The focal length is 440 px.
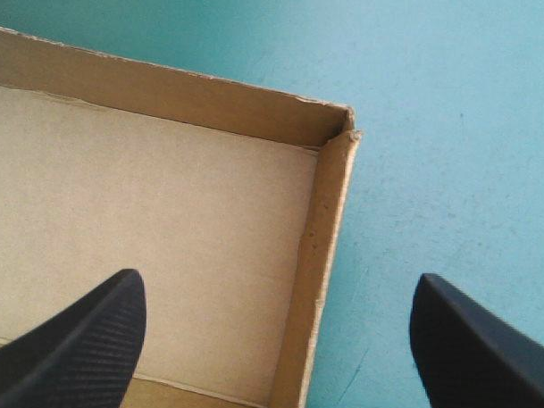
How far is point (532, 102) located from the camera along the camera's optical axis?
0.983ft

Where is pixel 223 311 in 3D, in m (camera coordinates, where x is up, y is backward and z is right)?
(-0.061, -0.253, -0.027)

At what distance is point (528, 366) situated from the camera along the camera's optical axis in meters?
0.08

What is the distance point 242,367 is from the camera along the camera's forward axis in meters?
0.25

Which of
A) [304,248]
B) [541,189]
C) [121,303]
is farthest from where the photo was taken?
[541,189]

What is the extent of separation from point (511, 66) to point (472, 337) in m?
0.27

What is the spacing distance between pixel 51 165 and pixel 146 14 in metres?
0.13

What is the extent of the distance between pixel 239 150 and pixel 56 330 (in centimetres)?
18.4

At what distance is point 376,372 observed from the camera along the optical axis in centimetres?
29.8

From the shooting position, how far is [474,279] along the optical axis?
11.69 inches

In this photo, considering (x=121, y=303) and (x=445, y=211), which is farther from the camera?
(x=445, y=211)

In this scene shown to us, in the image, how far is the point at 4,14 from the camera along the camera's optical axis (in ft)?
1.06

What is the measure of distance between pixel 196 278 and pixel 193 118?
0.311 ft

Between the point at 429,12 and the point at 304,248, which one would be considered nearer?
the point at 304,248

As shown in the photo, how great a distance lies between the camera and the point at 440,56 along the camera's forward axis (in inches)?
11.97

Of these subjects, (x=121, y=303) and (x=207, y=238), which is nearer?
(x=121, y=303)

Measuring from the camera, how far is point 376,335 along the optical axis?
299 millimetres

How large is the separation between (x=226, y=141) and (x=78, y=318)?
182 millimetres

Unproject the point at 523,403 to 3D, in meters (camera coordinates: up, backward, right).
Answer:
(-0.032, -0.073, 0.040)

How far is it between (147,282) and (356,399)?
6.18 inches

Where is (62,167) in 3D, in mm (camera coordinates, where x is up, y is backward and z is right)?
(24, -294, -139)

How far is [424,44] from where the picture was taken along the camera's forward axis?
0.30 metres

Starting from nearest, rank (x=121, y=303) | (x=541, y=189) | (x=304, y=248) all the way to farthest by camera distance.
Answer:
(x=121, y=303) → (x=304, y=248) → (x=541, y=189)
